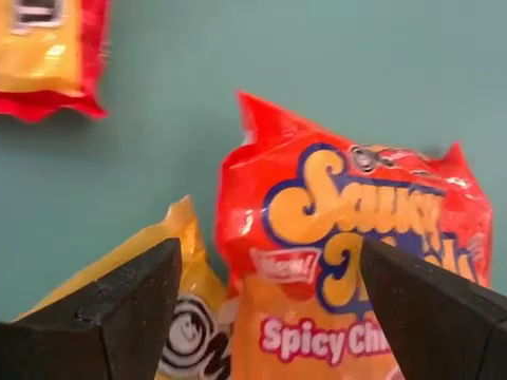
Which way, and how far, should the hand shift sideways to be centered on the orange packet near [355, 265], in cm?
2.6 right
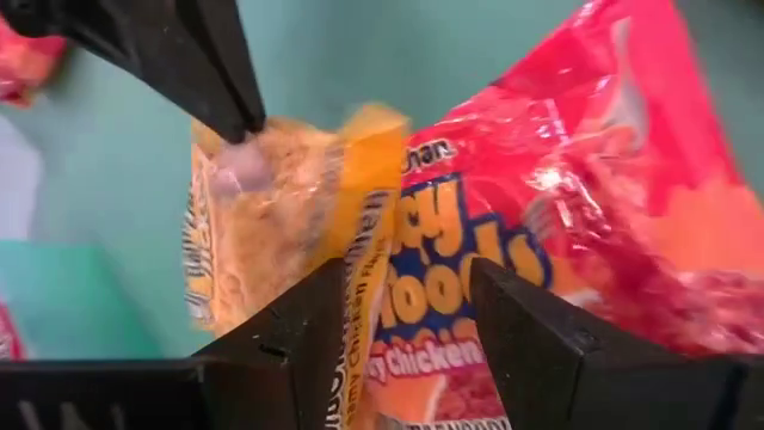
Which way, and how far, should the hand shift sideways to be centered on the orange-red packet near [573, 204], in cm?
3.9 right
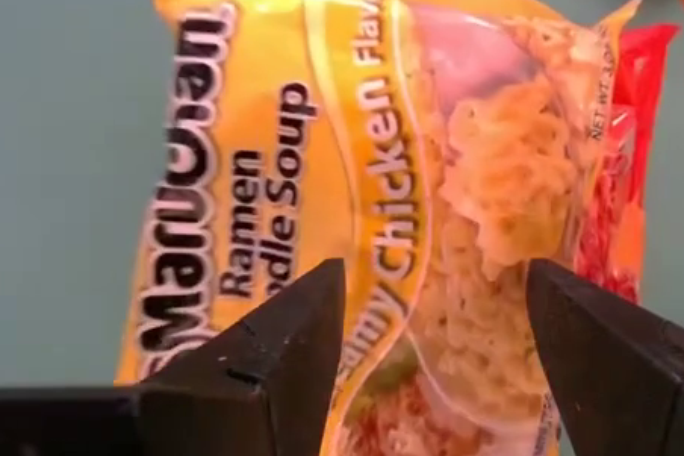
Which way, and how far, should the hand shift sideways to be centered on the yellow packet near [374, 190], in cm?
1.7 left
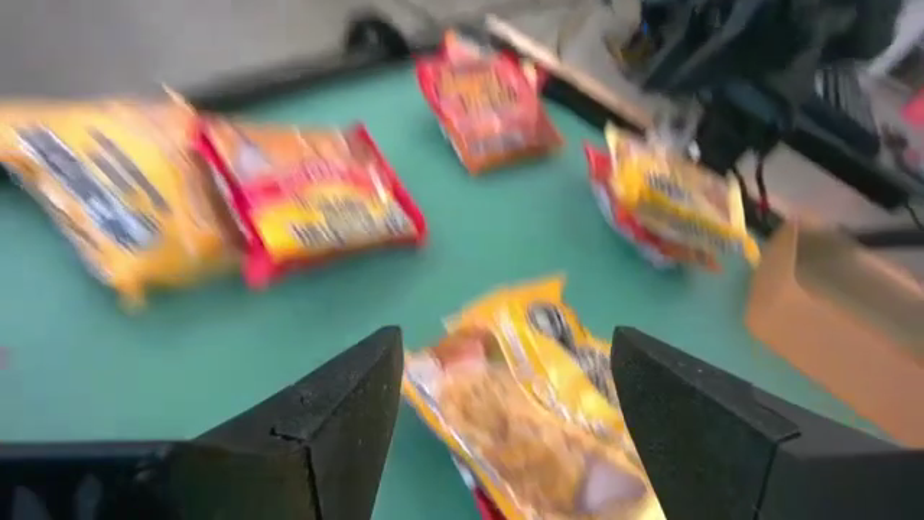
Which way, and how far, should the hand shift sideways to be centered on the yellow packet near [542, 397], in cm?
2.6 right
